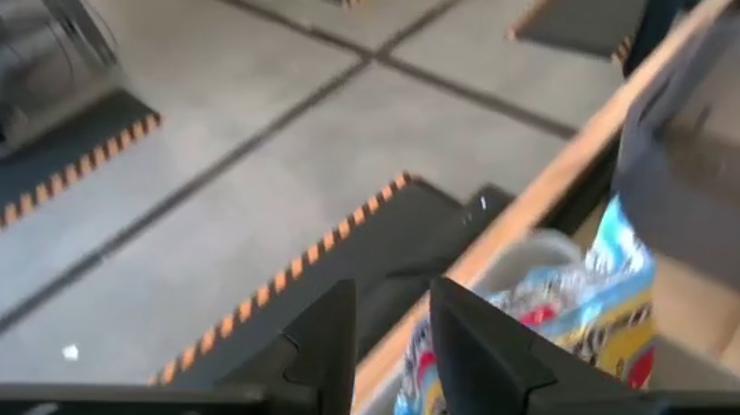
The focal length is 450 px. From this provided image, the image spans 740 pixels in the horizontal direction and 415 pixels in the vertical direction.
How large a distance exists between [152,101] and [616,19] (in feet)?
7.000

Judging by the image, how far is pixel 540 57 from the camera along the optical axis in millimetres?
1885

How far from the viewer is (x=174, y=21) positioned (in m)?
2.674

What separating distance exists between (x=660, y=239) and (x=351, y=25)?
7.413ft

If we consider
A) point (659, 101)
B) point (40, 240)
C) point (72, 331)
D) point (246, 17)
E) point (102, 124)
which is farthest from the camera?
point (246, 17)

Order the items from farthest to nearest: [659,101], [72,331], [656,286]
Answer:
[72,331] → [659,101] → [656,286]

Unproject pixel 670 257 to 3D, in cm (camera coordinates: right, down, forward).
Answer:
(18.5, 3.1, 27.7)

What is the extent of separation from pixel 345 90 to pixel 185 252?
0.953 m

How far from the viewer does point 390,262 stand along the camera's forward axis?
130.1cm

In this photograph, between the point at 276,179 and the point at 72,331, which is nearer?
the point at 72,331

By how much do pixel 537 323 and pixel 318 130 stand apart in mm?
1679

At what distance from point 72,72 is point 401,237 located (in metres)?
2.210

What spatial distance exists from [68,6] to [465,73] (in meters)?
2.199

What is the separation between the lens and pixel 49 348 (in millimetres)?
1285

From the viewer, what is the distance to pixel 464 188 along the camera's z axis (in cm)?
146.2

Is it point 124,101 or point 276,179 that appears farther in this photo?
point 124,101

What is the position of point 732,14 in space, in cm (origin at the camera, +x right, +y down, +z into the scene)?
(31.8, -17.0, 40.3)

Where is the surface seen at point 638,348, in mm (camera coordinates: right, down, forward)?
(99, 52, 165)

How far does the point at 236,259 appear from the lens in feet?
4.619

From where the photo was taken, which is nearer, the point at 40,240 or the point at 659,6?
the point at 659,6

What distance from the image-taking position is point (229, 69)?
2.208 meters

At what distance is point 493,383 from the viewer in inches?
2.77

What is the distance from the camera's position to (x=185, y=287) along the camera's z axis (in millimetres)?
1362
